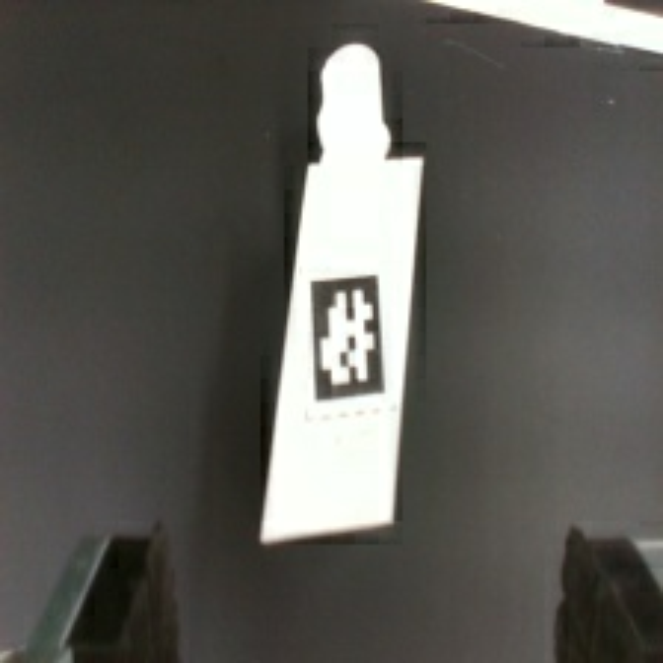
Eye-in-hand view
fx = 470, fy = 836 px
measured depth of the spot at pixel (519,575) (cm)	16
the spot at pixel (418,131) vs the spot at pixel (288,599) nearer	spot at pixel (288,599)
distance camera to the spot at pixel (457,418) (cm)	17
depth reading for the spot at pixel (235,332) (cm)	17
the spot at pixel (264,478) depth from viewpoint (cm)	16
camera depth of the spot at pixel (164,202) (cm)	17
